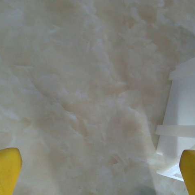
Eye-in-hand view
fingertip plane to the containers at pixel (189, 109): 10.2 centimetres
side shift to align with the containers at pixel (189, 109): 11.0 centimetres to the right
